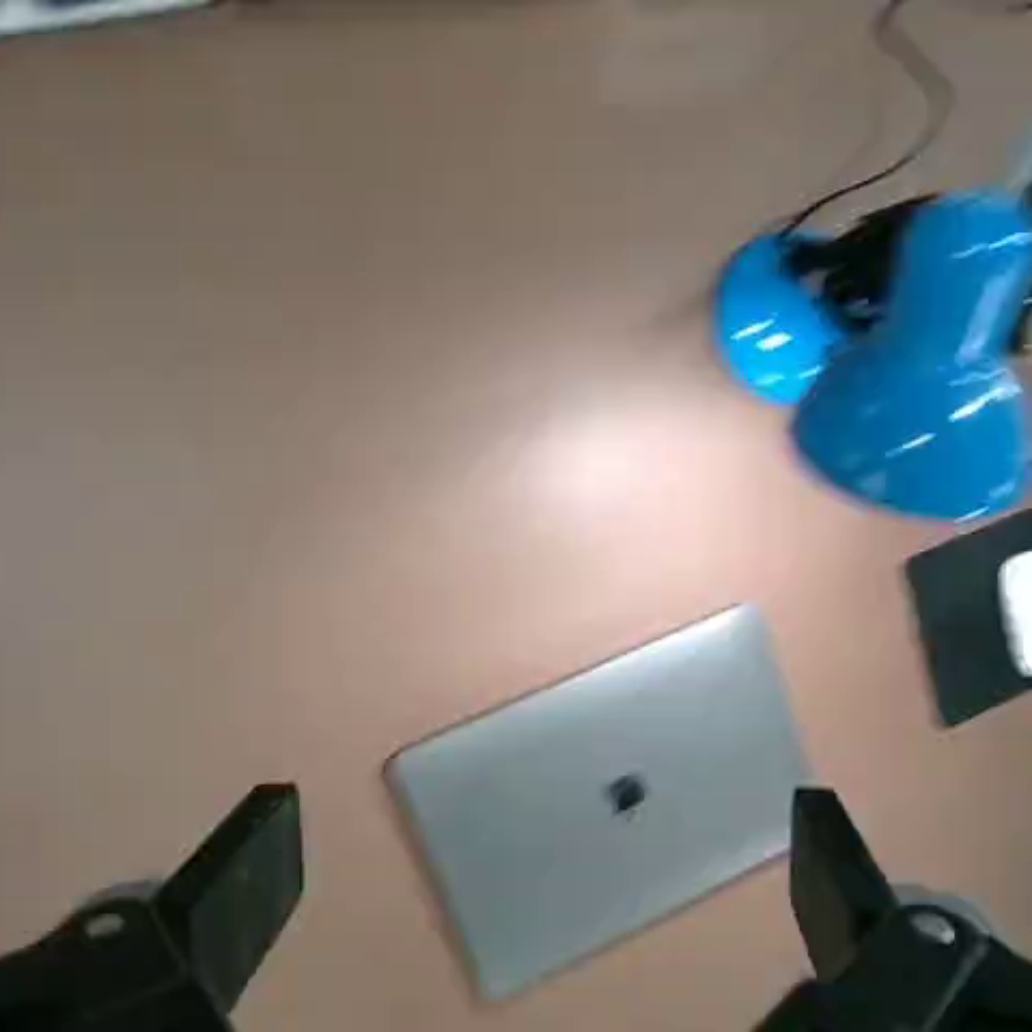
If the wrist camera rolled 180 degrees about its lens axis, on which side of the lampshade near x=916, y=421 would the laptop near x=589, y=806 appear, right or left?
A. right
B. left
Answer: A
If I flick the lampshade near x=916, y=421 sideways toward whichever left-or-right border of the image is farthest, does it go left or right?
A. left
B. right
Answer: A
